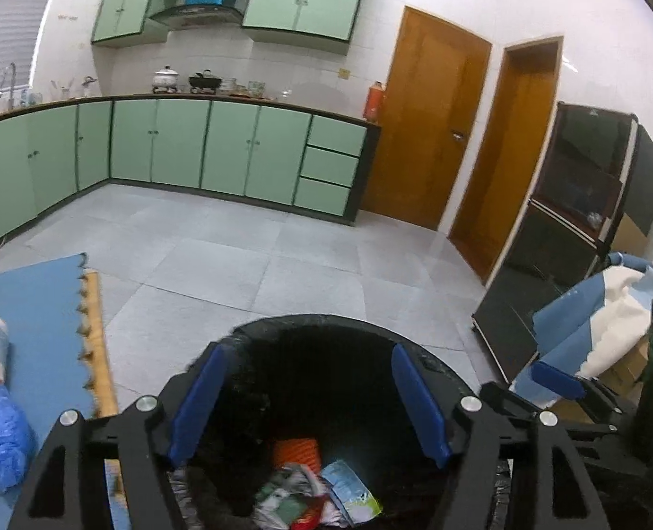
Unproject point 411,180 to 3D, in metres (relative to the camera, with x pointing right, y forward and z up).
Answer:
(0.801, 2.589, 0.800)

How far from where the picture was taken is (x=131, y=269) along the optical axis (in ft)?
3.639

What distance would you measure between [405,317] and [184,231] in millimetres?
1300

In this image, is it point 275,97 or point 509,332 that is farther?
point 275,97

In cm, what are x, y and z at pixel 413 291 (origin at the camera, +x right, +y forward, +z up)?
(48.9, 157.3, -14.6)

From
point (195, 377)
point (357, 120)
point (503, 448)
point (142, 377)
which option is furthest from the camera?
point (357, 120)

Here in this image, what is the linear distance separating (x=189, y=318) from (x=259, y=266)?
503 mm

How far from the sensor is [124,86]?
6.540 feet

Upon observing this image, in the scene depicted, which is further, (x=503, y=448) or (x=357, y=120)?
(x=357, y=120)

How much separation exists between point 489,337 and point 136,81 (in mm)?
3512

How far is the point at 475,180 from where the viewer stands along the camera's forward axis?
2393mm

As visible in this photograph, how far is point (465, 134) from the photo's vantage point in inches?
93.04

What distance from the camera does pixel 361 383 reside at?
34.4 centimetres

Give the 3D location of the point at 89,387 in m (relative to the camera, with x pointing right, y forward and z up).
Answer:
(-0.218, 0.184, -0.112)

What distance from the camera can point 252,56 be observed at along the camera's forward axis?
2.008m

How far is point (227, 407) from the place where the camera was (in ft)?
0.728

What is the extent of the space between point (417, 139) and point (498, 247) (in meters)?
1.190

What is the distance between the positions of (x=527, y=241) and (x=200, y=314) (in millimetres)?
1446

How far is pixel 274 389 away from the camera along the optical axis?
0.299 metres

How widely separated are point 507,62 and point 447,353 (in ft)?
8.799

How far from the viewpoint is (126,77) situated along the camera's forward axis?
6.400 ft

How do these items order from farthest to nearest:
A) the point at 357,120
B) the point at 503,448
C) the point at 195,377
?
the point at 357,120 > the point at 195,377 > the point at 503,448

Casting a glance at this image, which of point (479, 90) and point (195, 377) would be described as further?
point (479, 90)
